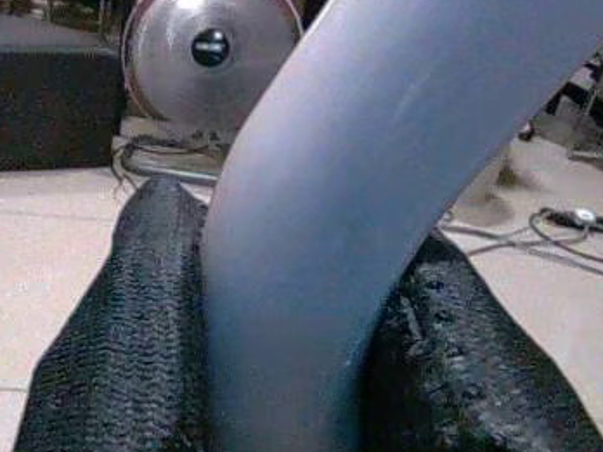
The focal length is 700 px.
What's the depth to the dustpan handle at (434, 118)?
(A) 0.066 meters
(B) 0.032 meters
(A) 0.066 meters
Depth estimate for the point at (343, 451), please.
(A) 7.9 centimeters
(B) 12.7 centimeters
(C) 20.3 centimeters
(A) 7.9 centimeters
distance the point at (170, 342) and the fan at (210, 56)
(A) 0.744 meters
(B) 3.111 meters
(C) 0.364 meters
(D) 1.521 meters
(D) 1.521 meters
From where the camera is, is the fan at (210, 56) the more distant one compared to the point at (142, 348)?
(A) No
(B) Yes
(B) Yes
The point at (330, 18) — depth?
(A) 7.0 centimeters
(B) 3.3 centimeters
(A) 7.0 centimeters
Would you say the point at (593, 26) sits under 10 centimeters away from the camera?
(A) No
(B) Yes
(B) Yes
